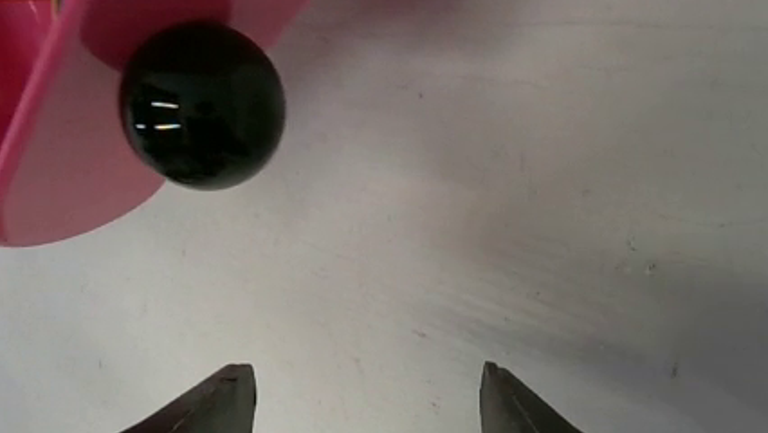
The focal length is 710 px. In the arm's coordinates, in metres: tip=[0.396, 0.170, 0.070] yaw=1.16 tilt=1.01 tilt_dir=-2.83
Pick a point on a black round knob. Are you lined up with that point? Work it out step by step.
Black round knob: at (202, 92)
Going straight down, the gripper lands at: (515, 342)
Error right in the image ≈ -0.006 m
Error up in the image ≈ 0.056 m
Image right, in the arm's axes = (cos(yaw), sin(yaw)) = (cos(1.16), sin(1.16)) = (0.399, 0.917)
Image up, in the arm's axes = (-sin(yaw), cos(yaw)) = (-0.917, 0.399)
Move = error right * image right + error up * image up = -0.006 * (0.399, 0.917) + 0.056 * (-0.917, 0.399) = (-0.054, 0.017) m
Target = tip + move = (0.396, 0.170) + (-0.054, 0.017) = (0.342, 0.187) m
Distance to move = sqrt((-0.054)^2 + 0.017^2) = 0.057 m
Lined up (within 0.02 m)? 0.057 >= 0.02, so no
